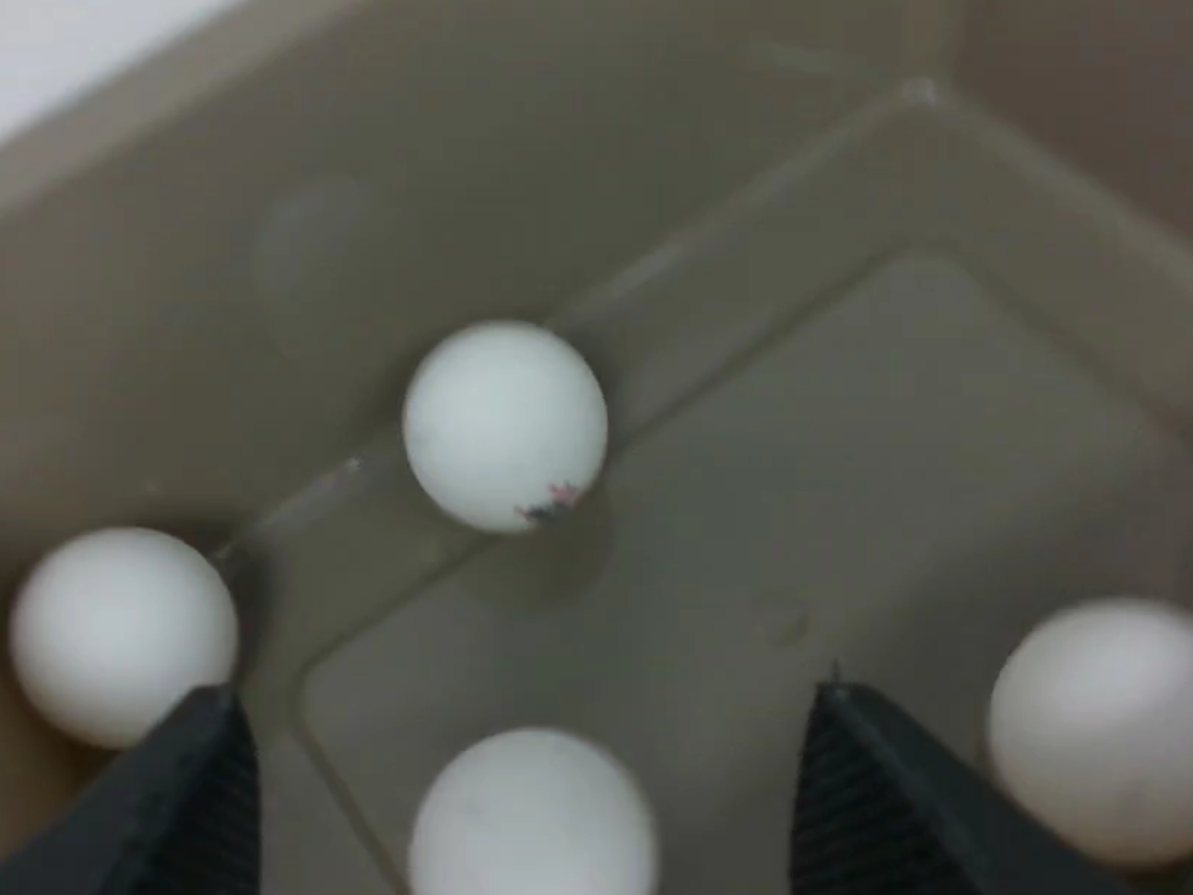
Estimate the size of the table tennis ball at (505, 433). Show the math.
Real size ~ 4.4 cm
Opposite edges: (505, 322), (505, 533)
Size in pixels = 533 - 322 = 211 px
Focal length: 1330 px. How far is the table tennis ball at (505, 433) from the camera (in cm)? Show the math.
Distance from the camera = focal length * real size / size in pixels = 1330 * 4.4 / 211 = 27.7 cm
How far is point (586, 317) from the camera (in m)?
0.305
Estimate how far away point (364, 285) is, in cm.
26.5
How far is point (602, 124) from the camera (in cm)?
27.5
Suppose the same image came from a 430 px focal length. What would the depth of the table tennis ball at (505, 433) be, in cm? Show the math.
Distance from the camera = focal length * real size / size in pixels = 430 * 4.4 / 211 = 9.0 cm
